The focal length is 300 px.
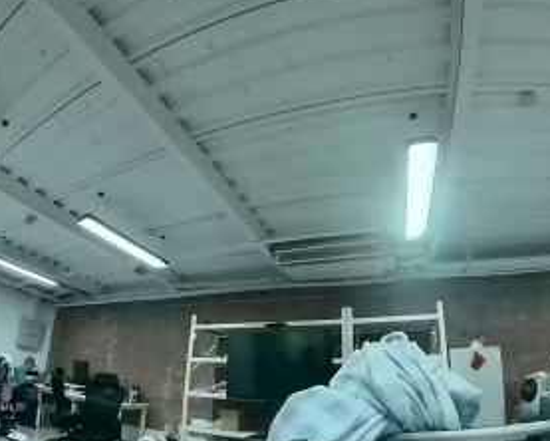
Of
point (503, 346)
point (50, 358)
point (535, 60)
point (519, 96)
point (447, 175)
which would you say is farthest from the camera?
point (50, 358)

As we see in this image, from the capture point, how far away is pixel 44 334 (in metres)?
5.123

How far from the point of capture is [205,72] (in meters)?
1.994

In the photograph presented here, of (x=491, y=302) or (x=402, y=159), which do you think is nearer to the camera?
(x=402, y=159)

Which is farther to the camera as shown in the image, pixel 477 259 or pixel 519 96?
pixel 477 259

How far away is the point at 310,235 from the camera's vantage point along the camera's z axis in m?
3.427

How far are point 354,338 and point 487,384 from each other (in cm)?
155.4

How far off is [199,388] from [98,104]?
329.1cm

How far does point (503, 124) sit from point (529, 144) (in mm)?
377

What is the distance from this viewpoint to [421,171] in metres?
1.994

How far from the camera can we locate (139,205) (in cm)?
330.1

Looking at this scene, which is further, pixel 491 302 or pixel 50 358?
pixel 50 358

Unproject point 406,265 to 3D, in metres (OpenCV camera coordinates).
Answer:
(1.612, 0.505, 3.465)

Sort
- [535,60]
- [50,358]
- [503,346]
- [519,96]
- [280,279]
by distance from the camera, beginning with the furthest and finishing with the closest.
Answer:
[50,358] > [280,279] > [503,346] > [519,96] > [535,60]

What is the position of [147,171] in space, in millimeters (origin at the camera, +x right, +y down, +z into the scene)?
(-1188, -485, 2825)

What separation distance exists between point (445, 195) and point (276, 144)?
1.530m

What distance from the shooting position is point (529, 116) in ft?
6.127

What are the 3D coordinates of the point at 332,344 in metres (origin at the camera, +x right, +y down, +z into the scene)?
(0.599, 1.289, 2.909)

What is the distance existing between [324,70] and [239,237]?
2.355m

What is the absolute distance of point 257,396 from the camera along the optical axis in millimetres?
2876

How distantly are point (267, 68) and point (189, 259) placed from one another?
3069 millimetres

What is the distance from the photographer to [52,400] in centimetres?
415.2

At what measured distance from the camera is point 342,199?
302.7cm
